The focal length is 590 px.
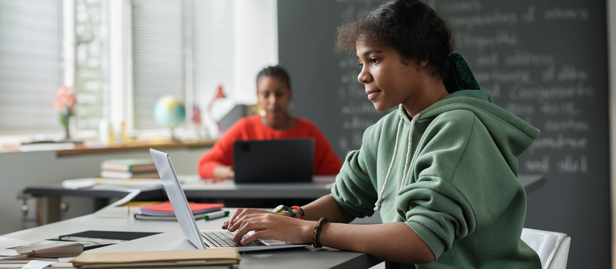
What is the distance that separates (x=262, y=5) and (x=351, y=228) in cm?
463

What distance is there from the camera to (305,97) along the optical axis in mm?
3898

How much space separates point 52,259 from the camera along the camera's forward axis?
3.79 ft

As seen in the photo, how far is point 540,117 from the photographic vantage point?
11.0 feet

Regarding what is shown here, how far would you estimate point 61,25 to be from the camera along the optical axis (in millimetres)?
3791

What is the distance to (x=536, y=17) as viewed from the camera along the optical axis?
11.0 feet

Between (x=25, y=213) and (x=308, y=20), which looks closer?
(x=25, y=213)

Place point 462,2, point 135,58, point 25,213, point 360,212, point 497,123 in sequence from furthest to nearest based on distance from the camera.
point 135,58 > point 462,2 > point 25,213 > point 360,212 > point 497,123

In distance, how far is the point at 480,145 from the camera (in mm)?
1155

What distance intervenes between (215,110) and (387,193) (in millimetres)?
4117

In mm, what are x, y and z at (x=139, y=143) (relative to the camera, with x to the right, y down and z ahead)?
(-1145, 60, 3988)

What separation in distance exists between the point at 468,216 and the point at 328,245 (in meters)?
0.28

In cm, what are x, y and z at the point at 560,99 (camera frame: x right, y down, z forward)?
(142, -20, 330)

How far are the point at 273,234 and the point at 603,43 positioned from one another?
8.93 ft

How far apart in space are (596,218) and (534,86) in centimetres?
81

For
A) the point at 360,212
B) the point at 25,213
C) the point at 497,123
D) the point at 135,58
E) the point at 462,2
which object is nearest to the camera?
the point at 497,123

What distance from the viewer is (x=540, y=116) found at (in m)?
3.35

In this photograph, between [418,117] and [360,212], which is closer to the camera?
[418,117]

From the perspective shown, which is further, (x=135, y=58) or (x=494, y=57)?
(x=135, y=58)

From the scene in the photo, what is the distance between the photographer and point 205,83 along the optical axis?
5.26m

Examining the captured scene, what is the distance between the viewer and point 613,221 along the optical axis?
3.18 metres

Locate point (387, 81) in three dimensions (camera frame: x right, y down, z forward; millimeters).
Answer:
(173, -115, 1266)

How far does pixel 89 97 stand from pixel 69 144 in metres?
0.55
